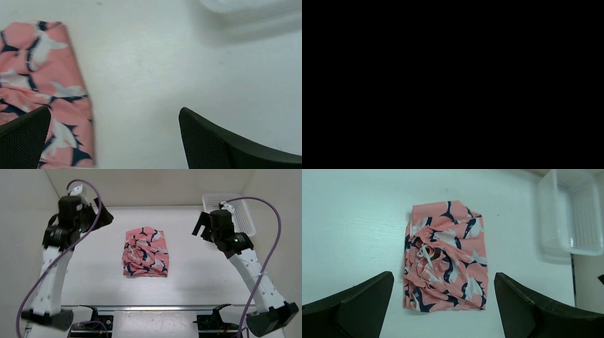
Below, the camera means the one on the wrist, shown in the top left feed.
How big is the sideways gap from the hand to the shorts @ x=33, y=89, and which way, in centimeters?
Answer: 18.3 left
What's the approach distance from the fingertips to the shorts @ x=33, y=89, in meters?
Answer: 0.195
